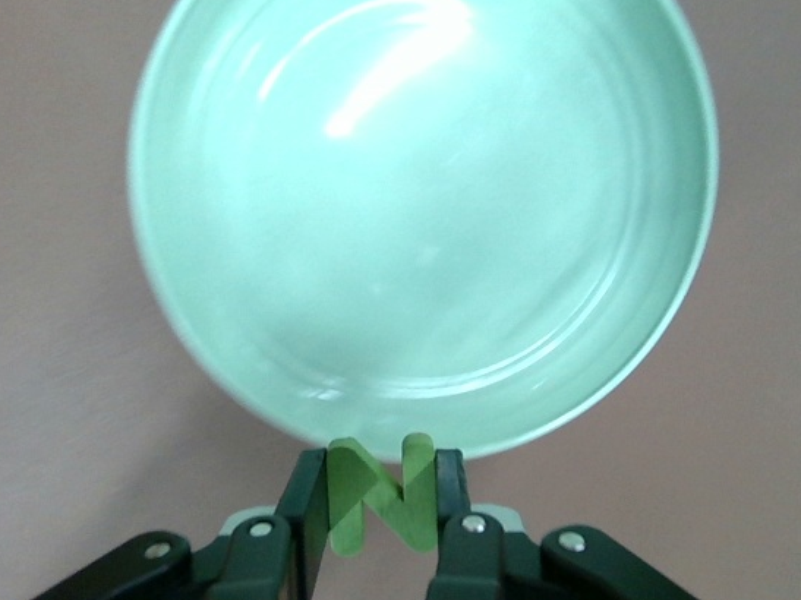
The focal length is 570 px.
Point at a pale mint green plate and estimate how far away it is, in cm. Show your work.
Location: (429, 183)
Edge pixels: (129, 189), (715, 189)
Size in pixels = 715 - 129 = 586 px
Real size ≈ 20.2 cm
Distance from the camera = focal length * real size / size in pixels = 570 * 20.2 / 586 = 19.6 cm
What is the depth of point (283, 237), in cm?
20.9
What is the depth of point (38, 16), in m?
0.190
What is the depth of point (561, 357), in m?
0.224
